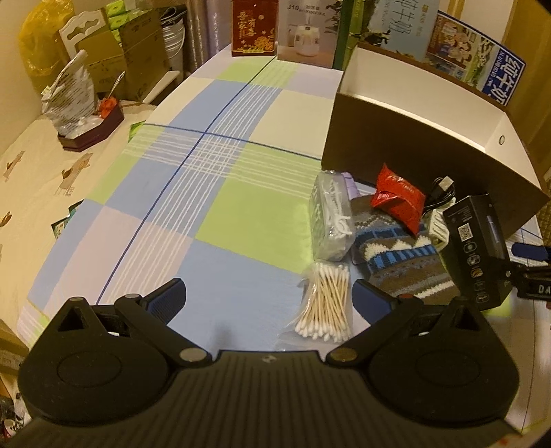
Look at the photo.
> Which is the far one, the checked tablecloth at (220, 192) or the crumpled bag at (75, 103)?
The crumpled bag.
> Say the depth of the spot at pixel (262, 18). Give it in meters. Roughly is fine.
0.46 m.
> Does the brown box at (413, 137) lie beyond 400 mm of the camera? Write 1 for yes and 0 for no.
0
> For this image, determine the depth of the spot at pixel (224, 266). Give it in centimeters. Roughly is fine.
26 cm.
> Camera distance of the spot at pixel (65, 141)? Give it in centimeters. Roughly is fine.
75 cm.
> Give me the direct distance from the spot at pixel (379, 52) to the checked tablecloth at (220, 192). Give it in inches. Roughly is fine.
15 in.
